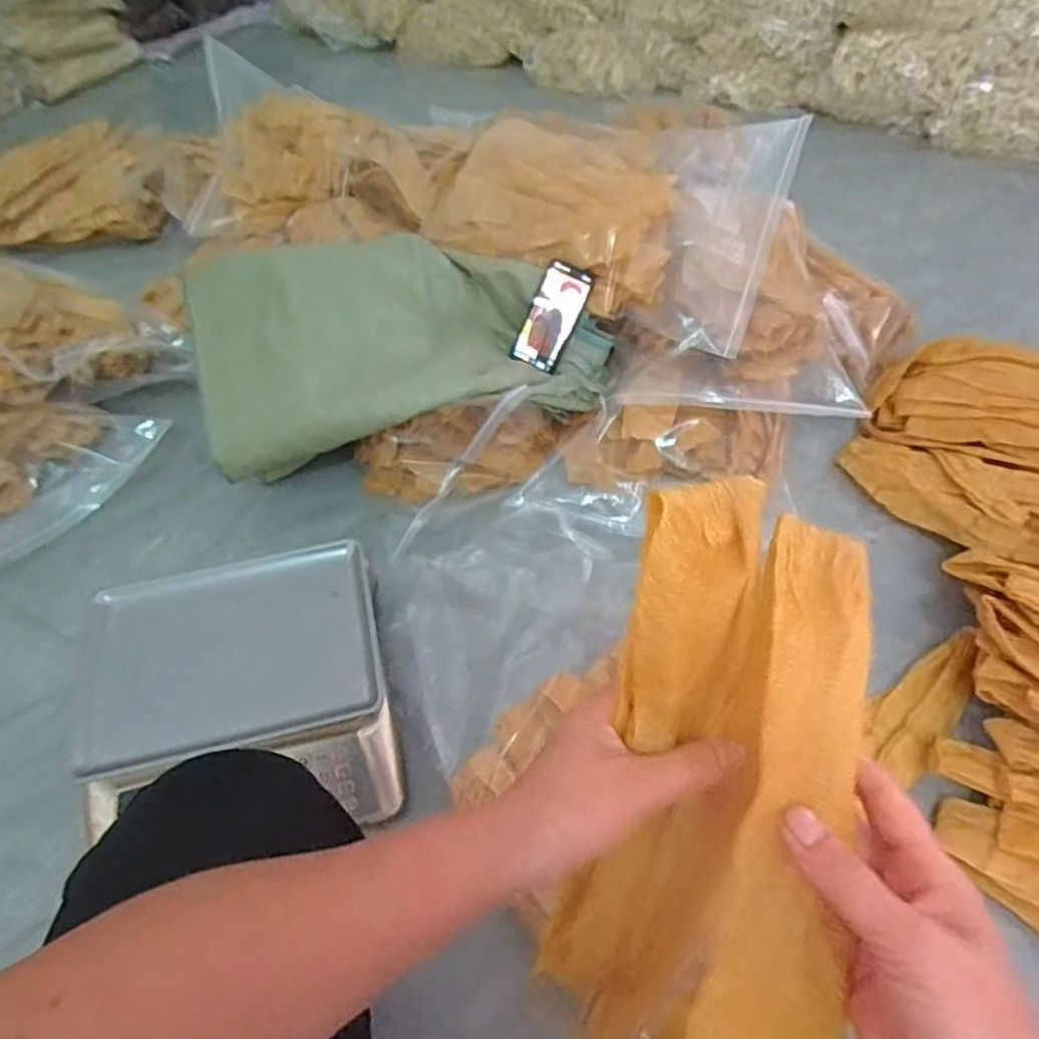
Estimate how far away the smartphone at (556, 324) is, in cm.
100.5
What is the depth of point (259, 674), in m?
0.749
